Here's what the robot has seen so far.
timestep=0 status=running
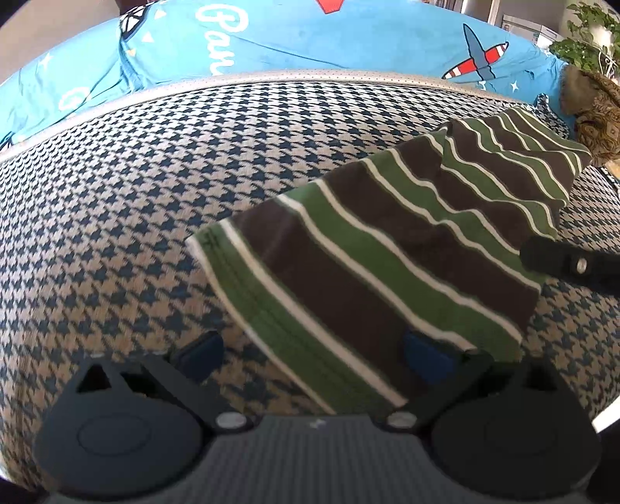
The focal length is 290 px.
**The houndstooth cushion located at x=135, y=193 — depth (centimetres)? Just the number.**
22.8

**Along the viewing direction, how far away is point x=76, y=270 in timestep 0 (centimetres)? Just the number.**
17.5

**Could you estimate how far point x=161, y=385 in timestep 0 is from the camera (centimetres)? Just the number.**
6.7

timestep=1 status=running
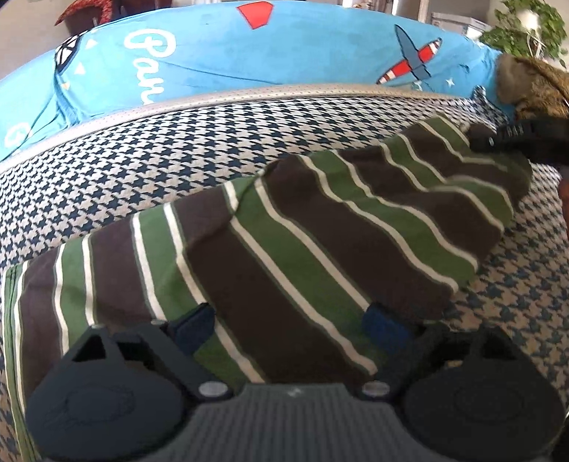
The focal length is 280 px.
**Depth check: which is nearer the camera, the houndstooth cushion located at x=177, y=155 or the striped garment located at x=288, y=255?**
striped garment

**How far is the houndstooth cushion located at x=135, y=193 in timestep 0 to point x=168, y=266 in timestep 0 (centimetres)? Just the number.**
10.6

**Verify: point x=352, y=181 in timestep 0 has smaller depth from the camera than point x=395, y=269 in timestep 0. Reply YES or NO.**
NO

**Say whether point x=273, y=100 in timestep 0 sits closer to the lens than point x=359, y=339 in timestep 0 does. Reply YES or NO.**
NO

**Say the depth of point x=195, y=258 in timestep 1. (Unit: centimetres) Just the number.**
17.3

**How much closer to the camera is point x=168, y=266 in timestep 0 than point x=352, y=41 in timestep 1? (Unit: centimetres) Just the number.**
21.2

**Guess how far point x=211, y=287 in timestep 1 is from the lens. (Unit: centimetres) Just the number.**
16.2

